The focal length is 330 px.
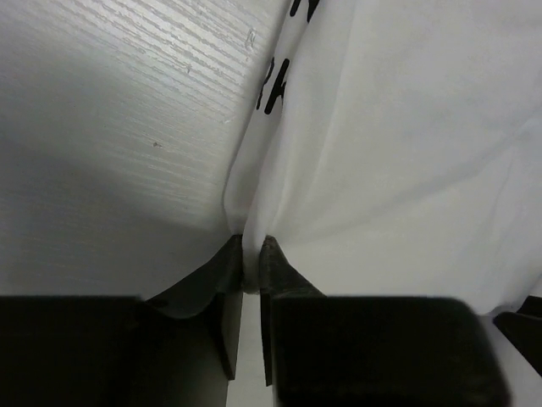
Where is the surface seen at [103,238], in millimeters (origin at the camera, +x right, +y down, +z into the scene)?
(-62, 12, 127)

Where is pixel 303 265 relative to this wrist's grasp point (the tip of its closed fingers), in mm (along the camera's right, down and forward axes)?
(25, 13, 18)

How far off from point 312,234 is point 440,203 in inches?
3.34

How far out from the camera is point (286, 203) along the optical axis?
142 millimetres

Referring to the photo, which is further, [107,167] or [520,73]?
[520,73]

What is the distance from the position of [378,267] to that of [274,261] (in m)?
0.105

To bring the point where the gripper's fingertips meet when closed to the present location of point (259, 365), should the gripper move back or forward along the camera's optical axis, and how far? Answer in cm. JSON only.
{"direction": "forward", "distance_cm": 3.9}

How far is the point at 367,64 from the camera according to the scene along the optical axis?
0.137 m

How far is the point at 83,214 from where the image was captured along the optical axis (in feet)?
0.395

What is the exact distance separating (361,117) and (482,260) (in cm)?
15.9

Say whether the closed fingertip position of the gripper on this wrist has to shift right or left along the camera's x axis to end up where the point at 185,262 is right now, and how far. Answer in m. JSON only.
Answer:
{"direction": "left", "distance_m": 0.029}

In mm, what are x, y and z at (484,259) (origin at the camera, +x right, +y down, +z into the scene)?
(155, 37, 231)

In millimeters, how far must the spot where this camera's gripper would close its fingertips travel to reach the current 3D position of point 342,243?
51

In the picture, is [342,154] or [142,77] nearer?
[142,77]

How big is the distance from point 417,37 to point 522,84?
0.078m

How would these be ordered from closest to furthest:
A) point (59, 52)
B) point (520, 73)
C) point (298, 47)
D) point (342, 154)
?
point (59, 52), point (298, 47), point (342, 154), point (520, 73)

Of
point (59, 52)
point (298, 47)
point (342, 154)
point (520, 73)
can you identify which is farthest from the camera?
point (520, 73)

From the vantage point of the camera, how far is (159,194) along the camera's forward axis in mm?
130

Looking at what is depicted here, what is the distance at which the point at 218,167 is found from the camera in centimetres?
13.6

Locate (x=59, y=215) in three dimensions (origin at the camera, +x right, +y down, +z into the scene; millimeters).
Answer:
(-73, 3, 117)

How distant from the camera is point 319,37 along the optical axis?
0.406 feet

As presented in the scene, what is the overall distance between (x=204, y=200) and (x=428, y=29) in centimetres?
12.0

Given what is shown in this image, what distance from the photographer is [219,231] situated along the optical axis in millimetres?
147

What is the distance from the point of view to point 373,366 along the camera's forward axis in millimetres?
30

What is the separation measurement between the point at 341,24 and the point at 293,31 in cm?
1.9

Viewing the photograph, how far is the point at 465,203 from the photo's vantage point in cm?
19.9

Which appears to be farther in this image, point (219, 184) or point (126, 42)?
point (219, 184)
